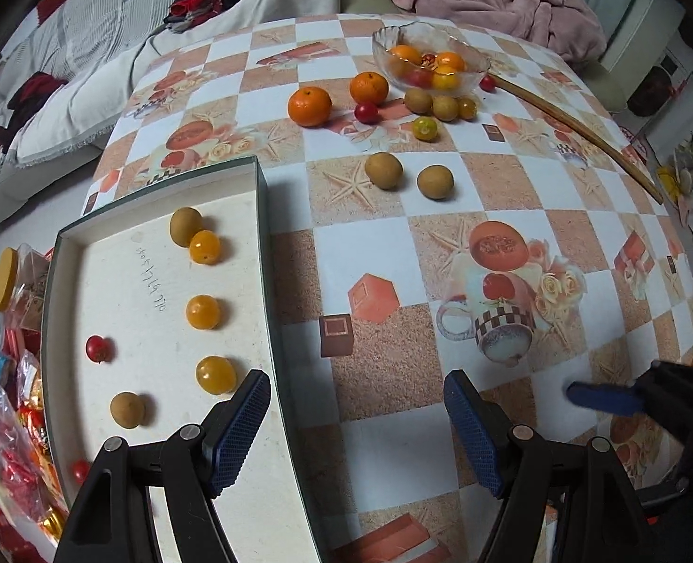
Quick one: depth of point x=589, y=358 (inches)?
Close to 6.6 inches.

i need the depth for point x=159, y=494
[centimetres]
About 13.0 centimetres.

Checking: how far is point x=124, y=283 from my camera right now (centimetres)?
It's 18.1 centimetres away.

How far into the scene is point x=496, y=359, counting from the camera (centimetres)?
The depth is 16.9 centimetres.

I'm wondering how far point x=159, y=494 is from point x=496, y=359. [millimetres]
It comes to 255 millimetres.

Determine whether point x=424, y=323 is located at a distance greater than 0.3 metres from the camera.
No.

